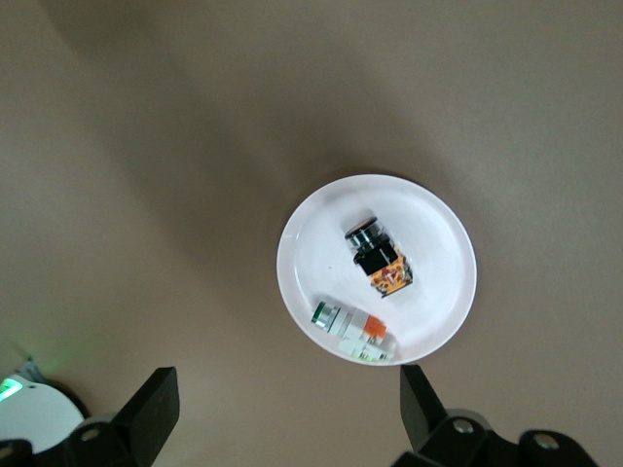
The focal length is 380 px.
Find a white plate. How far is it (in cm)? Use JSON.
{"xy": [424, 313], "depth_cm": 35.5}
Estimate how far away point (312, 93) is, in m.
0.347
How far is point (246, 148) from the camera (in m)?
0.376
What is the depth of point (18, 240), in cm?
49.3
